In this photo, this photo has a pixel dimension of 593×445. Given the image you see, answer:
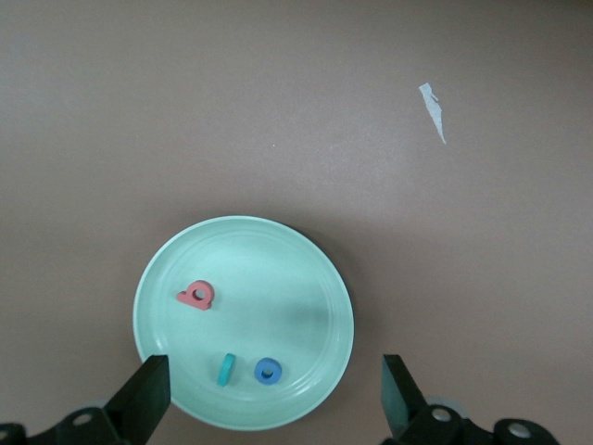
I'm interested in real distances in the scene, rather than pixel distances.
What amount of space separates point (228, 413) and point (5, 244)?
27.7cm

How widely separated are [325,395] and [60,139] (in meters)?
0.34

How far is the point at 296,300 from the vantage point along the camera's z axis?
33.4cm

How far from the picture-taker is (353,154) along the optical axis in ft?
1.05

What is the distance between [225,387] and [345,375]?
0.383ft

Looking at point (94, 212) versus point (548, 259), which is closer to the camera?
point (548, 259)

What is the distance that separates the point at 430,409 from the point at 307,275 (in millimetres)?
224

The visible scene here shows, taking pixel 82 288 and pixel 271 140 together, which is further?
pixel 82 288

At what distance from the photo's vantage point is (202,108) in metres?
0.33

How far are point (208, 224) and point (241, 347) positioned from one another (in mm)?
123

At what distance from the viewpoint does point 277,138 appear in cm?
32.4

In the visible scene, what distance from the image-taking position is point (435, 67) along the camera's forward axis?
307 mm

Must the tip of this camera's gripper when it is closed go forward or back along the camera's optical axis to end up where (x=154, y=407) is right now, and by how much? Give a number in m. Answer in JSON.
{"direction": "back", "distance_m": 0.030}

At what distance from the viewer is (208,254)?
0.33 metres

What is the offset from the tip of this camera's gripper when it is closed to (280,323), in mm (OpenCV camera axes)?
(-8, 28, 173)

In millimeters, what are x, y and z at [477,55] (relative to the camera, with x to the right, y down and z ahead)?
(152, -146, 303)

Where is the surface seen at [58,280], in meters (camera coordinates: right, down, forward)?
(-0.240, 0.054, 0.355)

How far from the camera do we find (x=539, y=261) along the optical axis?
319 millimetres

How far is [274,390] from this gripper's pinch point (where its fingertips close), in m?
0.20

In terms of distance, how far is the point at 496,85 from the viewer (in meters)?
0.30

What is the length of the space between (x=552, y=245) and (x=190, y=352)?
0.35 meters

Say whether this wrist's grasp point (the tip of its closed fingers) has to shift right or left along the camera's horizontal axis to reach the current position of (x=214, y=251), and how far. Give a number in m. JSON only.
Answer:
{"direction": "left", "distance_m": 0.068}

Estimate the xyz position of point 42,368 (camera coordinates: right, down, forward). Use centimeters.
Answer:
(-26.6, 14.7, 36.8)

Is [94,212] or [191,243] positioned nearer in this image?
[191,243]

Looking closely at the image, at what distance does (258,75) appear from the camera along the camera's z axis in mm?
319
